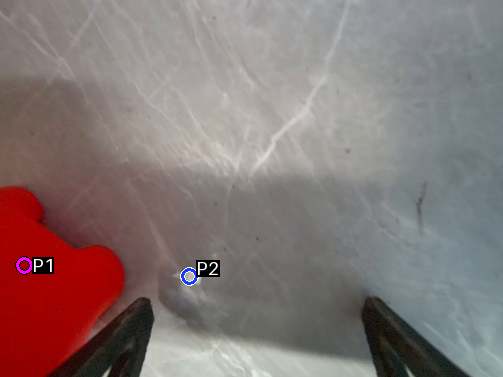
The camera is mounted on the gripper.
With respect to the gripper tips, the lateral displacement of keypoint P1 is 87 mm left.
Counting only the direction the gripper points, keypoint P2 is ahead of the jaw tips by 12 mm.
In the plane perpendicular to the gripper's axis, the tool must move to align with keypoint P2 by 33 mm left and 6 mm up.
